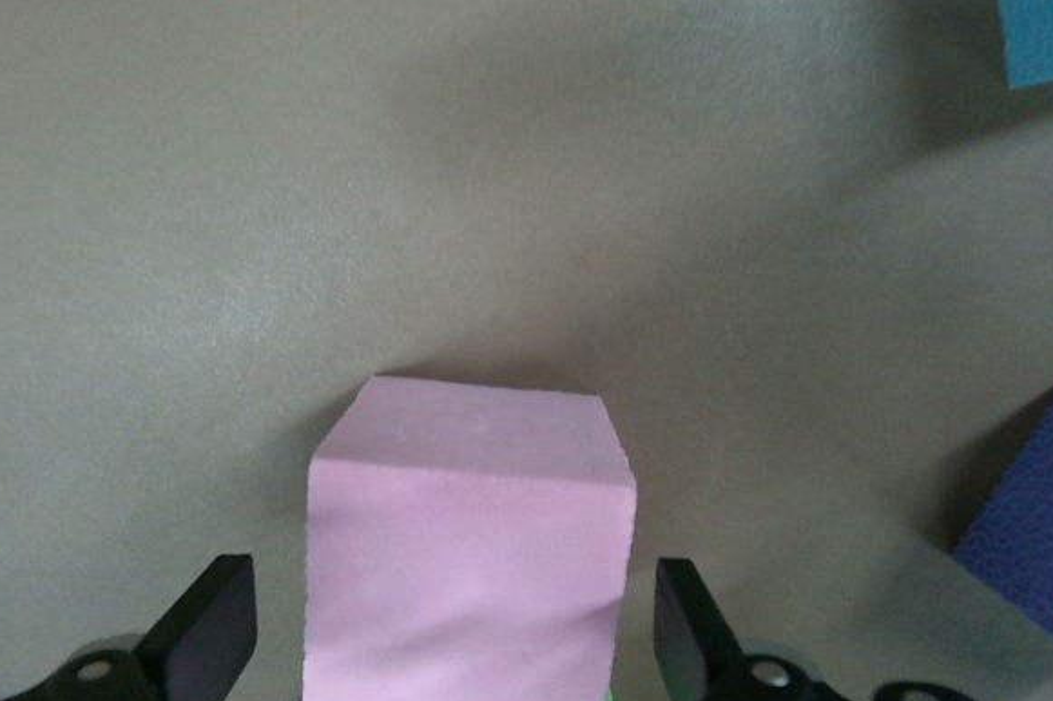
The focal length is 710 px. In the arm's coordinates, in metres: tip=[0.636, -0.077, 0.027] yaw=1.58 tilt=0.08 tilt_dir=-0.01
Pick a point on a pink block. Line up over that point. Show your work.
Pink block: at (466, 578)
Spot straight below the gripper: (454, 604)
Gap right in the image ≈ 0.005 m
Gap up in the image ≈ 0.020 m
Image right, in the arm's axes = (cos(yaw), sin(yaw)) = (cos(1.58), sin(1.58)) = (-0.009, 1.000)
Image up, in the arm's axes = (-sin(yaw), cos(yaw)) = (-1.000, -0.009)
Move = gap right · image right + gap up · image up = 0.005 · (-0.009, 1.000) + 0.020 · (-1.000, -0.009) = (-0.020, 0.005) m
Goal = tip + move = (0.636, -0.077) + (-0.020, 0.005) = (0.616, -0.072) m
Distance to move = √((-0.020)² + 0.005²) = 0.021 m
Lined up already (within 0.02 m)? 0.021 ≥ 0.02, so no
